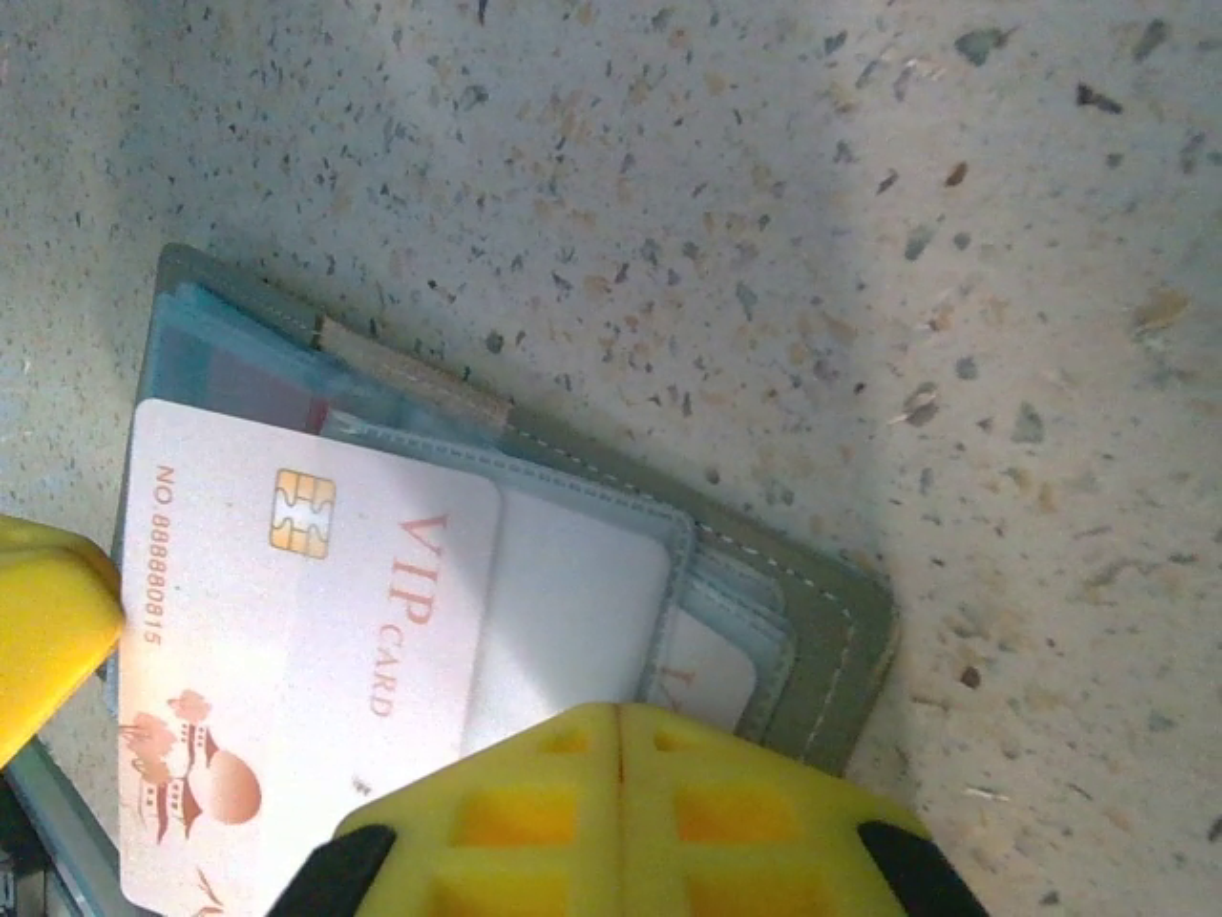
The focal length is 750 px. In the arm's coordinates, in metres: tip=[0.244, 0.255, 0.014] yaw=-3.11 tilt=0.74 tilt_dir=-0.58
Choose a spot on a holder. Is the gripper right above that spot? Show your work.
Holder: at (831, 640)
Spot straight below the gripper: (660, 723)
Offset right in the picture: about 0.023 m
Offset up in the picture: about 0.015 m
Picture right, in the arm's axes = (cos(yaw), sin(yaw)) = (cos(-3.11), sin(-3.11)) = (-1.000, -0.032)
Picture up, in the arm's axes = (-sin(yaw), cos(yaw)) = (0.032, -1.000)
Move = offset right * picture right + offset up * picture up = 0.023 * (-1.000, -0.032) + 0.015 * (0.032, -1.000) = (-0.023, -0.016) m
New position = tip + move = (0.244, 0.255) + (-0.023, -0.016) = (0.221, 0.239) m
Length of the move = sqrt((-0.023)^2 + (-0.016)^2) = 0.028 m
Lined up (within 0.02 m)? 0.028 >= 0.02, so no
